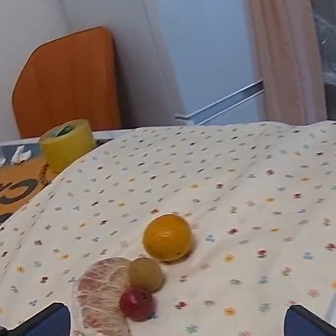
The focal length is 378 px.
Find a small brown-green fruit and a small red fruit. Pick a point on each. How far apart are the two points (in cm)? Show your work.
Small brown-green fruit: at (147, 273), depth ~ 27.4 cm
Small red fruit: at (136, 303), depth ~ 25.3 cm
Difference across the image ~ 1.9 cm
Depth difference = 27.4 - 25.3 = 2.1 cm
Total distance = sqrt(difference across the image**2 + depth difference**2) = sqrt(1.9**2 + 2.1**2) = 2.8 cm
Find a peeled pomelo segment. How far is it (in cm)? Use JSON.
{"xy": [102, 302], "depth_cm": 26.5}
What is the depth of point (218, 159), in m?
0.434
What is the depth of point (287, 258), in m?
0.269
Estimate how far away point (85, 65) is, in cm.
103.2
